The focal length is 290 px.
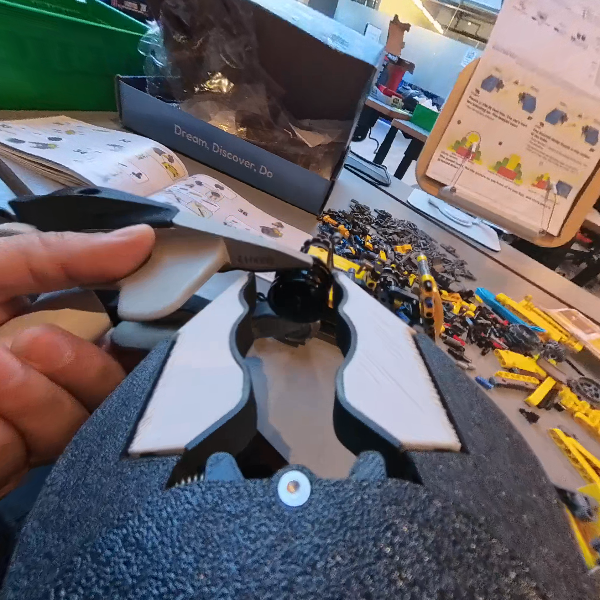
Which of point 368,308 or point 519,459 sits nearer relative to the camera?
point 519,459

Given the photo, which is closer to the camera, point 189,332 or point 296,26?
point 189,332

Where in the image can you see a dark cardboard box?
(251, 110)

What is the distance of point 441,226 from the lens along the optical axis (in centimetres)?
61.2

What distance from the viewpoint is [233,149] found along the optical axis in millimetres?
400

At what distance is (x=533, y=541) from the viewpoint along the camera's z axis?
4.8cm

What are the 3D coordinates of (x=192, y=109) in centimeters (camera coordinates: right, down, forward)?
(-15.7, -27.6, 41.9)

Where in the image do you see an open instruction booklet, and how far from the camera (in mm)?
(84, 155), 294 mm

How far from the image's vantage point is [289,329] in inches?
6.18

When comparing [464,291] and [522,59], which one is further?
[522,59]

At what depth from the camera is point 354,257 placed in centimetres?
37.3

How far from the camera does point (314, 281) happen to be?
133 millimetres

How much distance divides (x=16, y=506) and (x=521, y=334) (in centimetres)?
49.6

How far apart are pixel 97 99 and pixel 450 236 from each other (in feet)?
2.11

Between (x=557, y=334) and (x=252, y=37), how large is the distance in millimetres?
574

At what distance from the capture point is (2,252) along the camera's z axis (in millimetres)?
98

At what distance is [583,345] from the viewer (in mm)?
384

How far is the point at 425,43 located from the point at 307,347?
6139 mm

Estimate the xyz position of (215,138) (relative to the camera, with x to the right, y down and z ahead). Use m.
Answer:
(-0.116, -0.221, 0.397)
